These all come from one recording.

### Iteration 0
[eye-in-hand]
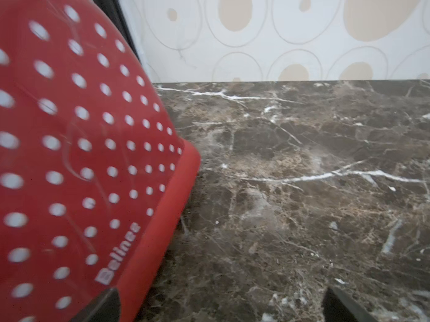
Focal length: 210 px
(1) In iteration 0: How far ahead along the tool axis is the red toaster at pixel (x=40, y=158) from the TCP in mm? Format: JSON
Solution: {"estimate_mm": 35}

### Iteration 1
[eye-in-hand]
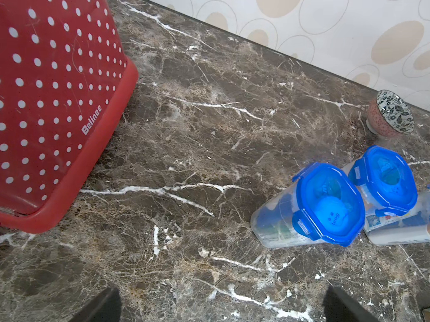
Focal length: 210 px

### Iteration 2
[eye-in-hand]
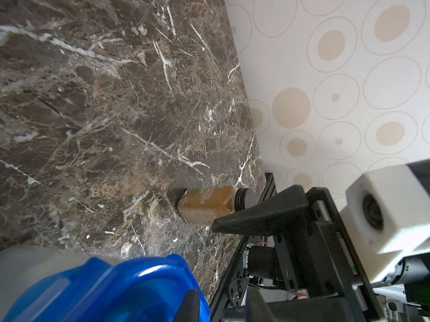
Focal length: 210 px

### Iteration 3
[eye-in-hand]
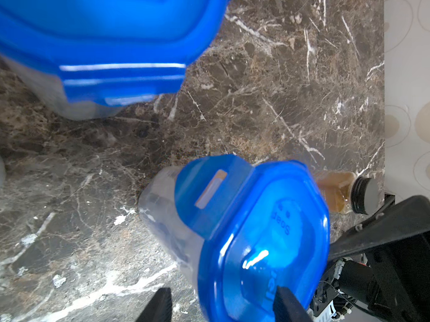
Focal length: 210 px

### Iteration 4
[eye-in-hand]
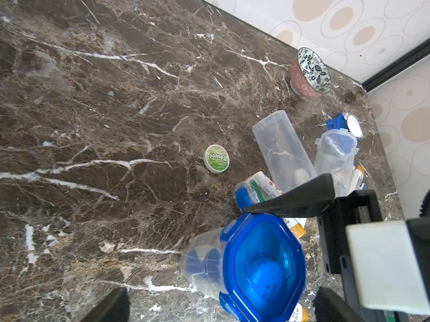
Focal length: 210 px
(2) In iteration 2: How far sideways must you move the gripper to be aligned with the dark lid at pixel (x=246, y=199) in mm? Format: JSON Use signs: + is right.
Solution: {"right_mm": 32}
